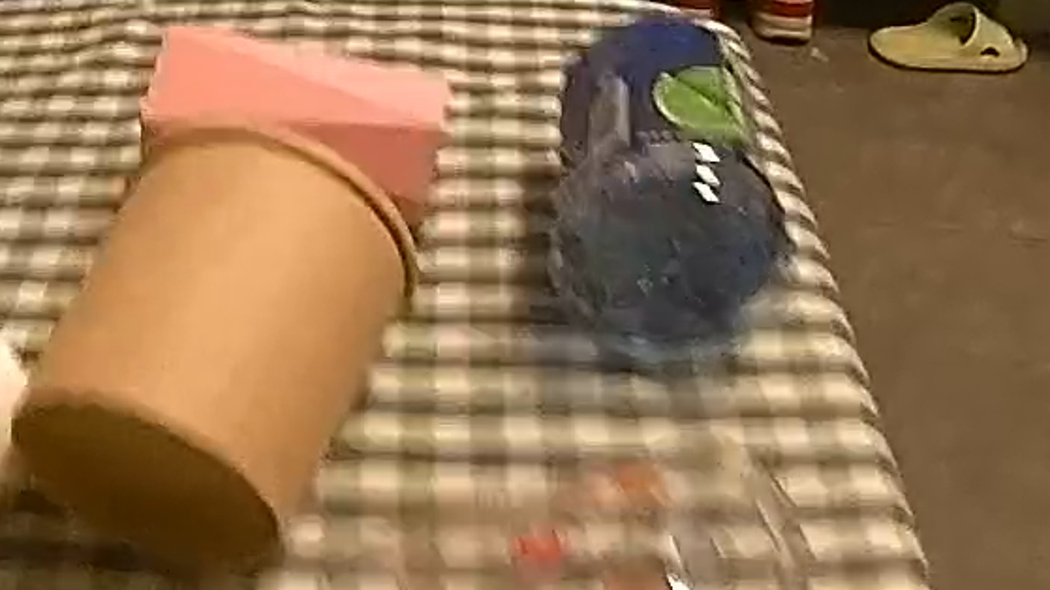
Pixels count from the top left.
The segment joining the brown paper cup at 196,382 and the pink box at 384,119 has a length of 14.0 cm.
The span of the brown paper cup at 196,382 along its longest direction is 11.2 cm.
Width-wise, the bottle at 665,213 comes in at 6.2 cm.
